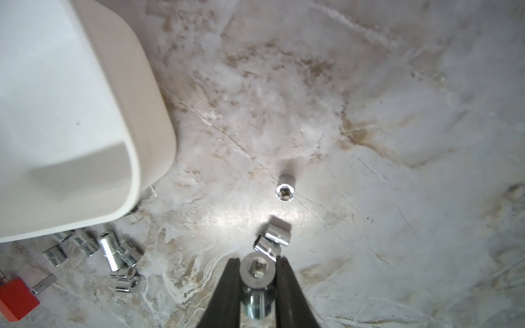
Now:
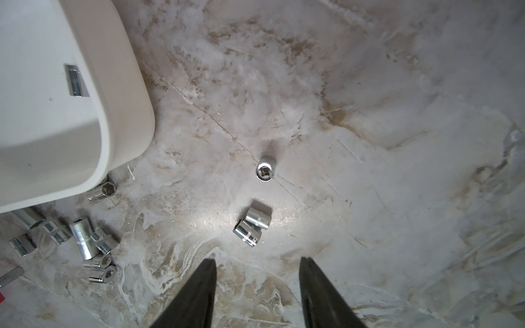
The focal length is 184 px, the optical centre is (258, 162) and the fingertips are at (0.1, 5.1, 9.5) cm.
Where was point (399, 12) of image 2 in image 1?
[426, 30]
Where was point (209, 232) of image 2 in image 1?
[229, 246]
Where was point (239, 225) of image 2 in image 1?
[260, 242]
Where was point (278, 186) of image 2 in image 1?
[298, 204]
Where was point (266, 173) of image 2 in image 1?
[286, 194]
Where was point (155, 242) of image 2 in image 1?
[177, 255]
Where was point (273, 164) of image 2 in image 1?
[293, 182]
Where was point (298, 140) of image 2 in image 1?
[317, 158]
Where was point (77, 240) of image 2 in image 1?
[104, 253]
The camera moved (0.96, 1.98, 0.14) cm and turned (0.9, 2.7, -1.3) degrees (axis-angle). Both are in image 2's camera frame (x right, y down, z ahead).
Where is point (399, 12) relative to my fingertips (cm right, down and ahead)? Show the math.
Match in image 1: (426, 30)
Lens distortion: small
Without the rotation = (426, 30) rotated by (-0.9, -2.7, 1.3) degrees = (412, 43)
Shift in y = 43 - 12 = 31 px
Pixels from centre = 43 - 162 = -119 px
Depth = (focal length * move down - pixels from centre * move ahead) / shift = (184 * 1.98 - (-119) * 0.14) / 31 = (364.32 - (-16.66)) / 31 = 380.98 / 31 = 12.3 cm
Right of the camera ≈ 9.5 cm
Down from the camera ≈ -9.4 cm
Offset = (right, down, depth) - fingertips = (9.5, -9.4, 12.3) - (0.1, 5.1, 9.5) = (9.4, -14.5, 2.8) cm
Between the fingers? no
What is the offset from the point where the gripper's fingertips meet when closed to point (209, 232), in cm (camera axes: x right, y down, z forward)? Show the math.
Match in image 1: (229, 246)
Lens distortion: small
Without the rotation = (229, 246) rotated by (-0.9, -2.7, 1.3) degrees = (218, 249)
Shift in y = 249 - 232 = 17 px
Pixels from centre = 249 - 162 = 87 px
Depth = (focal length * move down - pixels from centre * move ahead) / shift = (184 * 1.98 - 87 * 0.14) / 17 = (364.32 - 12.18) / 17 = 352.14 / 17 = 20.7 cm
Right of the camera ≈ -5.5 cm
Down from the camera ≈ 7.3 cm
Offset = (right, down, depth) - fingertips = (-5.5, 7.3, 20.7) - (0.1, 5.1, 9.5) = (-5.6, 2.2, 11.2) cm
Between the fingers? no
